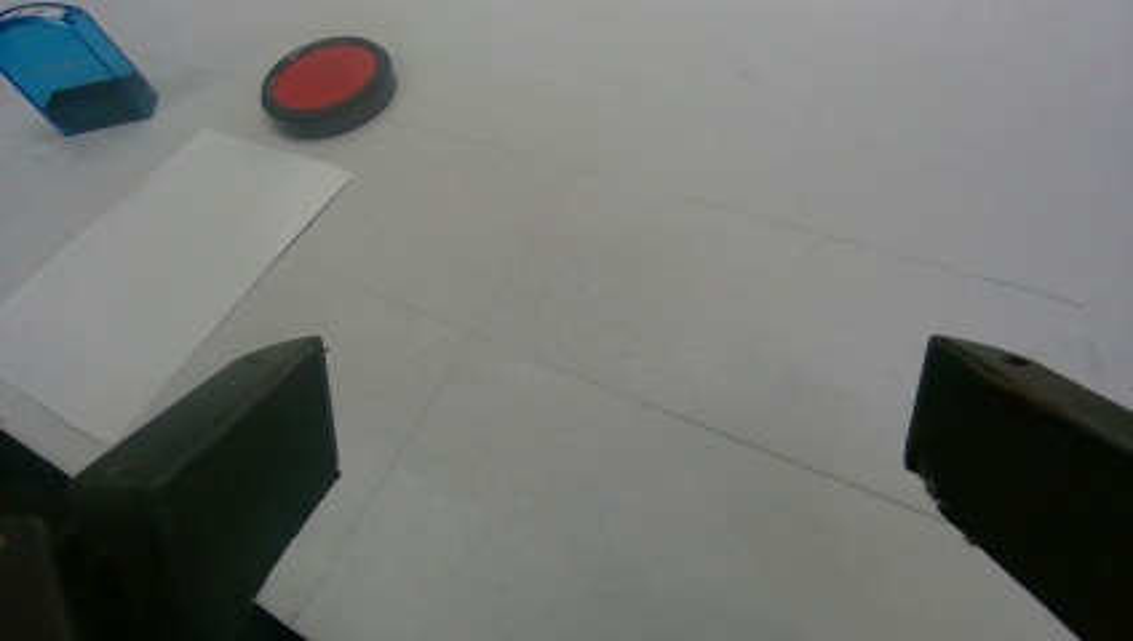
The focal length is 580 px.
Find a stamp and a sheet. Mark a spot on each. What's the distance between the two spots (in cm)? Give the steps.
Stamp: at (70, 70), depth: about 29.2 cm
Sheet: at (158, 271), depth: about 25.4 cm
Difference across the image: about 12.7 cm
Depth difference = 29.2 - 25.4 = 3.8 cm
Straight-line distance = sqrt(difference across the image^2 + depth difference^2) = sqrt(12.7^2 + 3.8^2) = 13.3 cm
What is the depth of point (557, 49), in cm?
30.9
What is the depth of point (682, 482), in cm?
17.9
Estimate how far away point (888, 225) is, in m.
0.222
